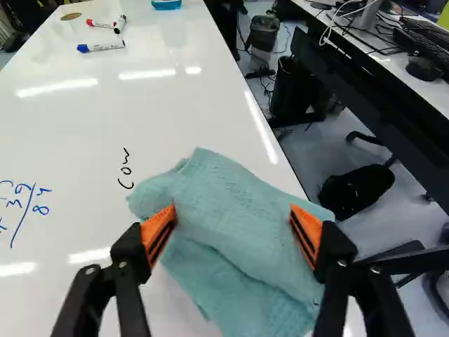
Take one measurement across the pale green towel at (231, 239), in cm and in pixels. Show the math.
Physical span ≈ 14.9 cm
Edges: (197, 305), (262, 181)
Span in the image = √((262 - 197)² + (305 - 181)²) = 140 px
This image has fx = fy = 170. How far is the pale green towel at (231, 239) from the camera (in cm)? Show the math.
Depth = focal length · physical span / span in the image = 170 · 14.9 / 140 = 18.1 cm
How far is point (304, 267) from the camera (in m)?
0.144
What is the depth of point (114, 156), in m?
0.259
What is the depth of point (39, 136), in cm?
27.9
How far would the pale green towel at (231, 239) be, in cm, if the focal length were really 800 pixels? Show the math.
Depth = focal length · physical span / span in the image = 800 · 14.9 / 140 = 85.1 cm
